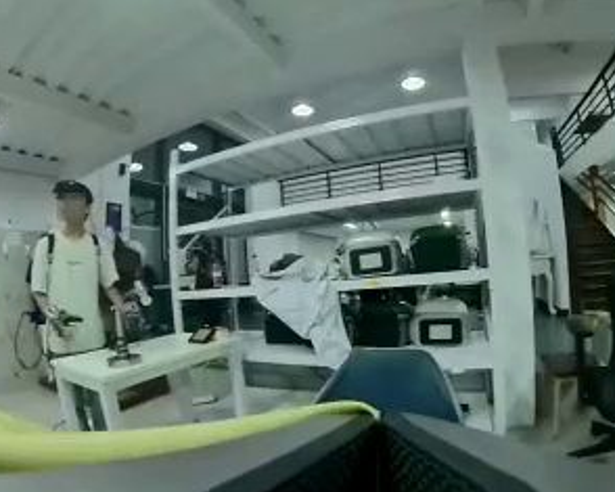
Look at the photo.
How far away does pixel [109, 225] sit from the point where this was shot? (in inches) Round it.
Roughly 195 in from the viewpoint.
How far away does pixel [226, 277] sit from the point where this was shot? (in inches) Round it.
Roughly 98 in from the viewpoint.
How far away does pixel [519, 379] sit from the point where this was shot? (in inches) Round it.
Roughly 59 in from the viewpoint.
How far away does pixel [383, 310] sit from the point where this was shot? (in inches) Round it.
Roughly 66 in from the viewpoint.
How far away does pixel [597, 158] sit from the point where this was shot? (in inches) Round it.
Roughly 153 in from the viewpoint.
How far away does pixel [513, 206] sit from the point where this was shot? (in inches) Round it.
Roughly 62 in from the viewpoint.
